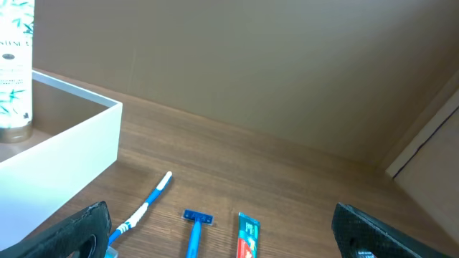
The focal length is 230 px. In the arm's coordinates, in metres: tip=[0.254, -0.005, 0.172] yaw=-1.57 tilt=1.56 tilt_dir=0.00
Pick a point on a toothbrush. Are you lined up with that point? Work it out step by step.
Toothbrush: at (144, 205)
Going straight down, the gripper lands: below the image
Error right in the image: about -0.059 m
Error up in the image: about 0.158 m
Image right, in the arm's axes = (cos(yaw), sin(yaw)) = (cos(-1.57), sin(-1.57)) = (0.001, -1.000)
Image up, in the arm's axes = (-sin(yaw), cos(yaw)) = (1.000, 0.001)
Move = error right * image right + error up * image up = -0.059 * (0.001, -1.000) + 0.158 * (1.000, 0.001) = (0.158, 0.059) m
New position = tip + move = (0.254, -0.005) + (0.158, 0.059) = (0.412, 0.054) m
Distance to move = sqrt(0.158^2 + 0.059^2) = 0.169 m
Lined up (within 0.02 m)? 0.169 >= 0.02, so no
